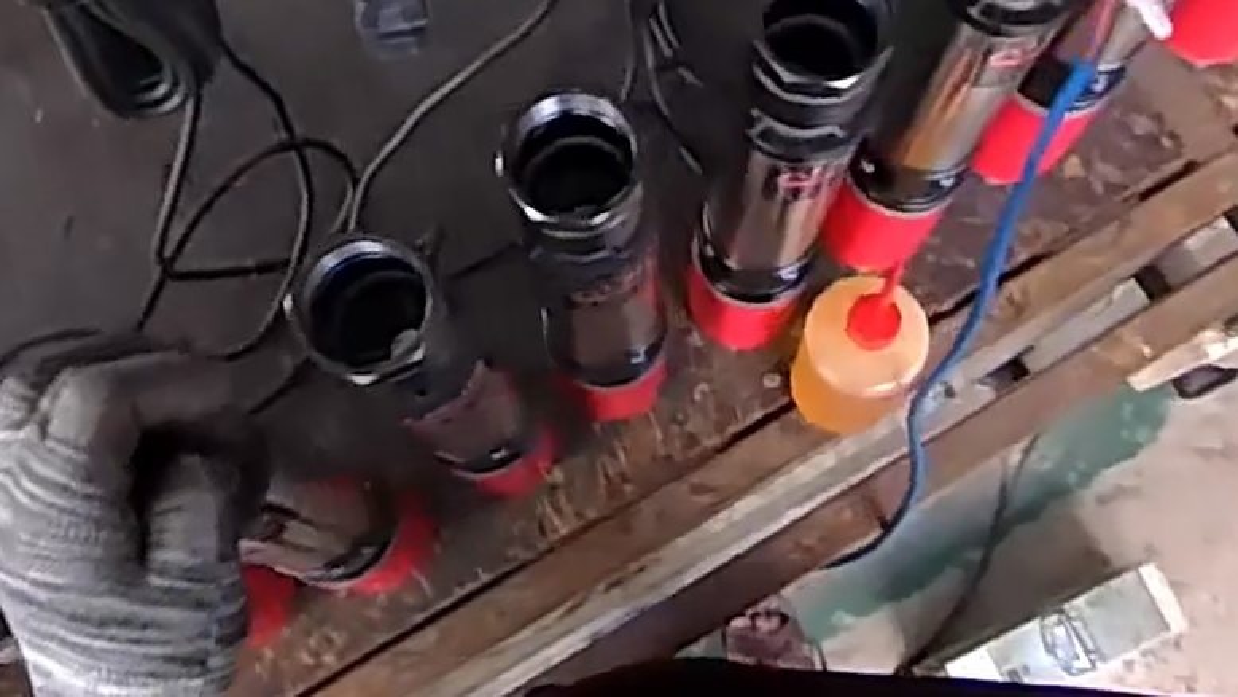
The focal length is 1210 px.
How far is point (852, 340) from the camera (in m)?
0.733
